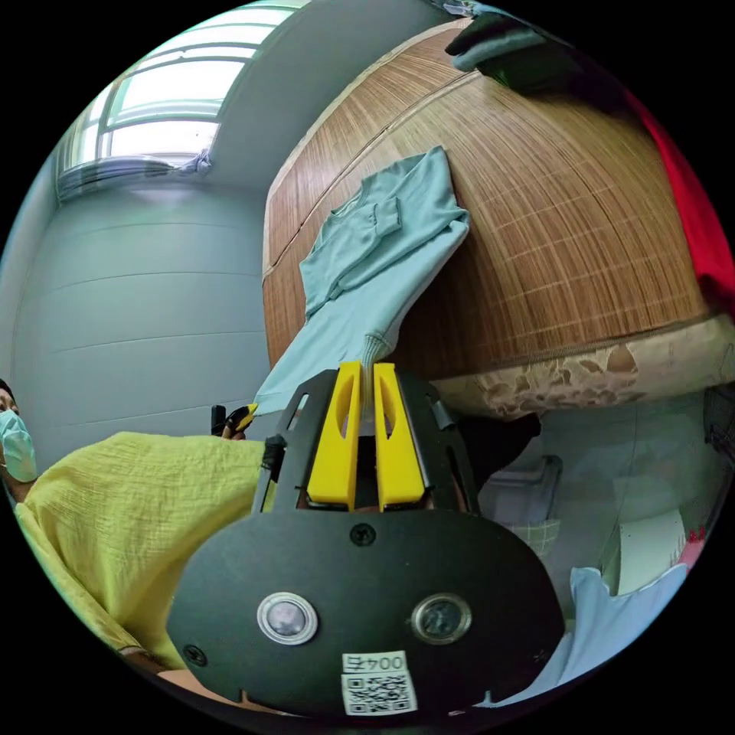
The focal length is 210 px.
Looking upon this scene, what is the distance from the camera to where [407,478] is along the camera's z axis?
0.210ft

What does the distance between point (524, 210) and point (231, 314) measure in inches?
76.80

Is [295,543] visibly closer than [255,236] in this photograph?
Yes

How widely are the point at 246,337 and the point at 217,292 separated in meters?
0.480

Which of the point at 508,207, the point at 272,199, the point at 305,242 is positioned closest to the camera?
the point at 508,207

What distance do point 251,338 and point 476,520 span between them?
1.935 m

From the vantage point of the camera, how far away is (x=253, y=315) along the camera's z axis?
1.671 metres

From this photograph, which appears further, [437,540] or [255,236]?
[255,236]

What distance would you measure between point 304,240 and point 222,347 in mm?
1195

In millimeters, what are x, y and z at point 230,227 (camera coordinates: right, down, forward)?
(-1393, -1452, 1563)

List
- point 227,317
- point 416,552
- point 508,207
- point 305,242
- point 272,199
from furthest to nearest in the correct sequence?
point 227,317 > point 272,199 > point 305,242 > point 508,207 > point 416,552

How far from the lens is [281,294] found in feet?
3.147

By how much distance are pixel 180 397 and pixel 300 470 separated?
5.861 ft

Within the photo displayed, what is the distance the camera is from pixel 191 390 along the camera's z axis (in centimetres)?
125.9

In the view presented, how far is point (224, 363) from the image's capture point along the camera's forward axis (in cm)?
146.8

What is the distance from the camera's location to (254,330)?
1.665m

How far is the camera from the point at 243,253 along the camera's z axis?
1.643 meters

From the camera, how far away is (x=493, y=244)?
0.235 meters

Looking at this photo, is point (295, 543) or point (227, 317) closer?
point (295, 543)

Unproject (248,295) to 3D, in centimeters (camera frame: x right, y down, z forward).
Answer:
(-109.2, -70.2, 165.6)

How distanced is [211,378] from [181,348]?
0.338 metres

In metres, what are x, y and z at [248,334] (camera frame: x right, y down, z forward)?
(-1.038, -0.330, 1.628)

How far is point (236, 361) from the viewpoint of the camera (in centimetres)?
153.9
